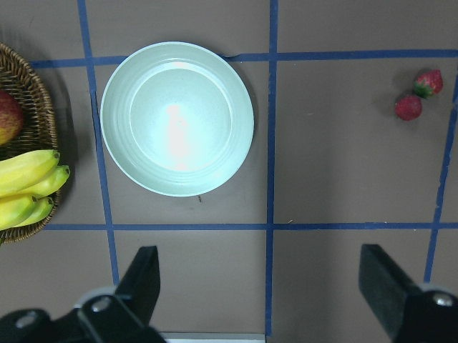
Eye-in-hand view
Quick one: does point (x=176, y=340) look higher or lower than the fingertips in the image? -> Lower.
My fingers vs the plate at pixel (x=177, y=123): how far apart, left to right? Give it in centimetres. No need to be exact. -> 9cm left.
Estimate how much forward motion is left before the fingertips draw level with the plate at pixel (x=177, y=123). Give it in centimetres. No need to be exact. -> 30cm forward.
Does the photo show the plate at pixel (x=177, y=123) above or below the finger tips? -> Above.
